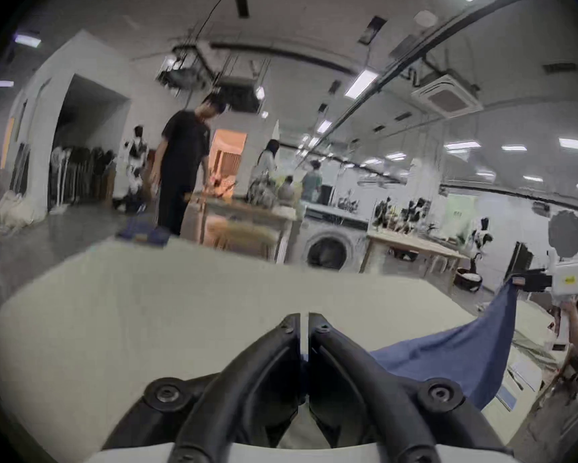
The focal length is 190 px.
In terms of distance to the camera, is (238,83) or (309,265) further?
(238,83)

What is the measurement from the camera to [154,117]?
3.82 metres

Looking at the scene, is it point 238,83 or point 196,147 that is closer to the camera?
point 196,147

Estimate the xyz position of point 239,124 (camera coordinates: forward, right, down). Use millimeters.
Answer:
(5726, -1714, -3588)

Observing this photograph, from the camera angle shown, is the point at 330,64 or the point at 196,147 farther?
the point at 330,64

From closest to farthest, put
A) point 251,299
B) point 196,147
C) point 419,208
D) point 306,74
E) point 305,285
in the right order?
point 251,299 → point 305,285 → point 196,147 → point 419,208 → point 306,74

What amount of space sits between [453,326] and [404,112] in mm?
8522

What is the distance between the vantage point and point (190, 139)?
139.7 centimetres

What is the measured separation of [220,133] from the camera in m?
5.80

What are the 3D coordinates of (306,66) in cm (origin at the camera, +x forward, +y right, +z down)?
(501.1, 50.1, -570.8)

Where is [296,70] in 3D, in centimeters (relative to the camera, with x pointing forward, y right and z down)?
(538.6, 17.9, -584.2)

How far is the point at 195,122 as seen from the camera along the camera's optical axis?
1384mm

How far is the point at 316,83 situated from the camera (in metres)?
5.95

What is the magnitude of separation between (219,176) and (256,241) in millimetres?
5325

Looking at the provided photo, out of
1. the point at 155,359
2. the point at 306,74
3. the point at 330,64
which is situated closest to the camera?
the point at 155,359

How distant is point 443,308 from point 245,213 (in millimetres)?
1568

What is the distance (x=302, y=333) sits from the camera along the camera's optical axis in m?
0.54

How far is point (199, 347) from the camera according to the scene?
1.271 ft

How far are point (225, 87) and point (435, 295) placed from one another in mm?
6011

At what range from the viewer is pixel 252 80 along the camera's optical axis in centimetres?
401.9

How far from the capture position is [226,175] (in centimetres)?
618.1

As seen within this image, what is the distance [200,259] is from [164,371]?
58.7 centimetres

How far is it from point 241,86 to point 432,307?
227.42 inches
